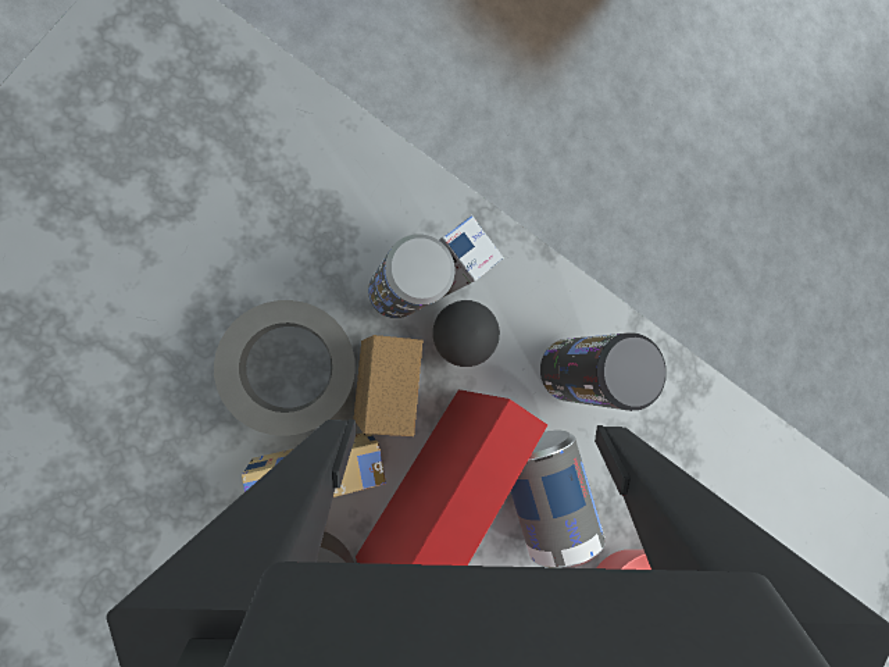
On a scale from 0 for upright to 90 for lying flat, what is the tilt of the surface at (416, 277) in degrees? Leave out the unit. 90
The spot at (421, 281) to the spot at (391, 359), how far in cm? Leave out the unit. 6.5
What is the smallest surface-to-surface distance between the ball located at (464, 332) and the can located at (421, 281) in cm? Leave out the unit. 1.8
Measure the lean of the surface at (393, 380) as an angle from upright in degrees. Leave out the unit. 90
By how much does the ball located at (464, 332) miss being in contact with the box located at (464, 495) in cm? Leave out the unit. 2.3
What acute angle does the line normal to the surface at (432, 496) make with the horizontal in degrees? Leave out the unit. 0
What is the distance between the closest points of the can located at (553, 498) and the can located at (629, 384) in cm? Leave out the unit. 3.0
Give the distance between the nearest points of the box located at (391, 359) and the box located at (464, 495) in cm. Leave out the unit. 3.8
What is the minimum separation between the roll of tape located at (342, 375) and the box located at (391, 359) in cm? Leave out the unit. 0.7
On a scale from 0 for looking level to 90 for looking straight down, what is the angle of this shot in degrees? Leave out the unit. 76
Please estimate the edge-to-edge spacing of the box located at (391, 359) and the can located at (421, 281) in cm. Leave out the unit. 2.5
